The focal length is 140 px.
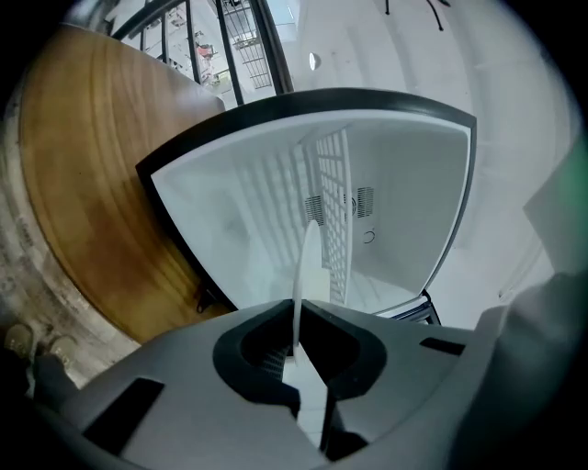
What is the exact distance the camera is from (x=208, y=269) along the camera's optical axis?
23.6cm

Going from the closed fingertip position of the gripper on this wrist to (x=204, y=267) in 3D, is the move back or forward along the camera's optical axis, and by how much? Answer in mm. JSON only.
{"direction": "forward", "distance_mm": 122}

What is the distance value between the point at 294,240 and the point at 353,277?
216 millimetres

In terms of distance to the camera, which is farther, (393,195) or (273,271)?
(273,271)

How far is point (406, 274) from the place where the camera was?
319 millimetres

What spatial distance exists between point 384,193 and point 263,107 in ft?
1.214

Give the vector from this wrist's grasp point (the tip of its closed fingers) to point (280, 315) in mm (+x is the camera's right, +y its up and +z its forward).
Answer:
(-17, 0, -26)

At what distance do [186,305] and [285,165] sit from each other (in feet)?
1.206

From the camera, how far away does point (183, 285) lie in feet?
0.705

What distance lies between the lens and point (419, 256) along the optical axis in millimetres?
264

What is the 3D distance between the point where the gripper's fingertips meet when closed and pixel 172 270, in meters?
0.244

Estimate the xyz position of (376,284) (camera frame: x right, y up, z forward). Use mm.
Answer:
(237, -140, 353)

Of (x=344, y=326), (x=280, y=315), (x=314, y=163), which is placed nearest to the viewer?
(x=344, y=326)

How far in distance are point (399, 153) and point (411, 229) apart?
0.595ft

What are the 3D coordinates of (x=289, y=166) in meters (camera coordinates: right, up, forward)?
(-0.009, 0.167, 0.315)

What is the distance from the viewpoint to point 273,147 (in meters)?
0.285

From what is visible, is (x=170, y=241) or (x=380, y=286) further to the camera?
(x=380, y=286)

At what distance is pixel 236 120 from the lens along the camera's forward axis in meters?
0.111

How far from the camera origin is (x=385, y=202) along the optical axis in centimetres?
35.0

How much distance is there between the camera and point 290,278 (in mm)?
445

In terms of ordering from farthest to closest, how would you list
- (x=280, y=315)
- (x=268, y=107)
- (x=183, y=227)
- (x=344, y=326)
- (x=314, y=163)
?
(x=314, y=163) > (x=183, y=227) > (x=268, y=107) > (x=280, y=315) > (x=344, y=326)

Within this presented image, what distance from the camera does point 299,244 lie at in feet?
1.453

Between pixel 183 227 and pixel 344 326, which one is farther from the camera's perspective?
pixel 183 227

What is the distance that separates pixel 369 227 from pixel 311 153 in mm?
289

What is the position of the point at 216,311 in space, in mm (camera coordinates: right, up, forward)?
(-181, -178, 276)

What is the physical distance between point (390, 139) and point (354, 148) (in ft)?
0.295

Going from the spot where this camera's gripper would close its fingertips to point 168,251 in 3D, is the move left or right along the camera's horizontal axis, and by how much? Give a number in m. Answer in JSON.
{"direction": "left", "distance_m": 0.234}
